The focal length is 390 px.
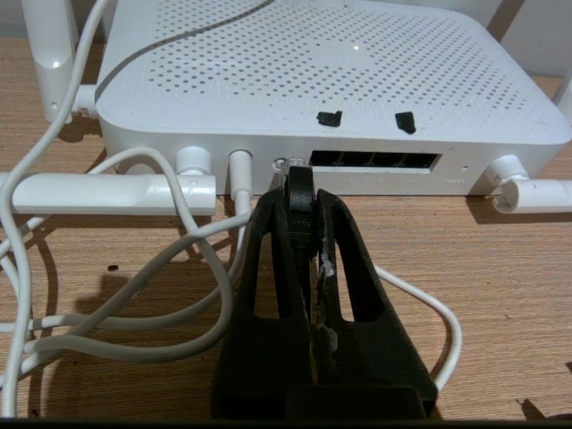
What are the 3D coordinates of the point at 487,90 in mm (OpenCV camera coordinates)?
(90, -55, 179)

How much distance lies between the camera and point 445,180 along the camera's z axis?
0.568 ft

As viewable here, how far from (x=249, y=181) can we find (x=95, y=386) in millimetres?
80

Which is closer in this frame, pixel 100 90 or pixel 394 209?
pixel 100 90

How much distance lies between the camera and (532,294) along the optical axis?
159 mm

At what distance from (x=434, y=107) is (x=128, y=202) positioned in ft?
0.410

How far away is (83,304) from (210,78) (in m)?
0.095

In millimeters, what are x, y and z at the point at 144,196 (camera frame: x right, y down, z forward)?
(-46, -6, 123)

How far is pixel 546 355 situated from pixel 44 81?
0.209 meters

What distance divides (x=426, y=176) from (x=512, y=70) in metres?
0.079

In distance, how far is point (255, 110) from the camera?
143 mm

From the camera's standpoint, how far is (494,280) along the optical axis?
0.522ft

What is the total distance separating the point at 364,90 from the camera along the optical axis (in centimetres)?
16.1

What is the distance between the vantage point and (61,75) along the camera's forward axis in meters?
0.140

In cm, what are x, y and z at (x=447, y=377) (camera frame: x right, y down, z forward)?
(5.3, 5.4, 12.9)

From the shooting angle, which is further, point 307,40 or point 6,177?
point 307,40

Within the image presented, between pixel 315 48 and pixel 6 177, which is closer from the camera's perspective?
pixel 6 177

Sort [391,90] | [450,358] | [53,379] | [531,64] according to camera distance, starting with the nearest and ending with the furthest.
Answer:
1. [53,379]
2. [450,358]
3. [391,90]
4. [531,64]

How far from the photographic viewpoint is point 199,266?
13.8 centimetres

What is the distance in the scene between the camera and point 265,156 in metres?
0.146

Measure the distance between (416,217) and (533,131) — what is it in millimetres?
59

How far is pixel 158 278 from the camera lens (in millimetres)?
133

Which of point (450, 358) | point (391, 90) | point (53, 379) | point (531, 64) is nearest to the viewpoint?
point (53, 379)
